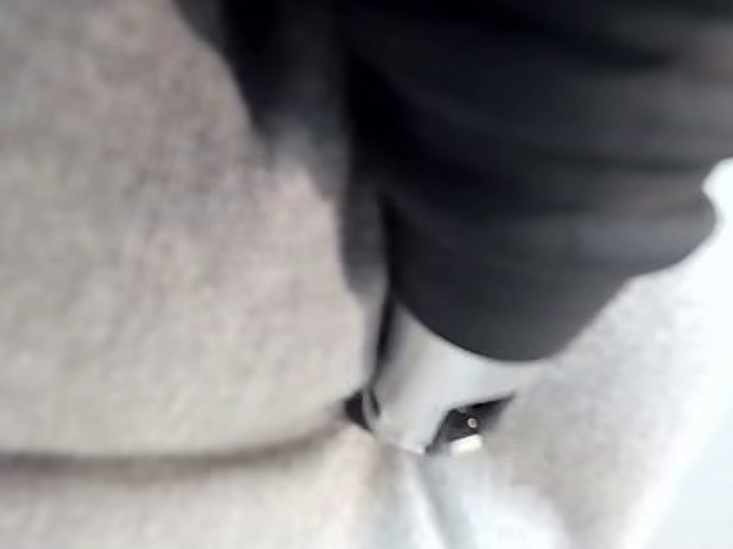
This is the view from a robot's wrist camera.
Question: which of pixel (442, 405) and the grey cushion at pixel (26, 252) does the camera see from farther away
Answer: pixel (442, 405)

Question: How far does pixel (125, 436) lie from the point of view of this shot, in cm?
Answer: 6.4 cm

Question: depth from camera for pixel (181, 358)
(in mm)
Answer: 64 mm

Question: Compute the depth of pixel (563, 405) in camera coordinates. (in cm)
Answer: 9.8 cm

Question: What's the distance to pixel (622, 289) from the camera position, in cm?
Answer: 7.0 cm

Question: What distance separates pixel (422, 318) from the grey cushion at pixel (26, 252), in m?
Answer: 0.049 m

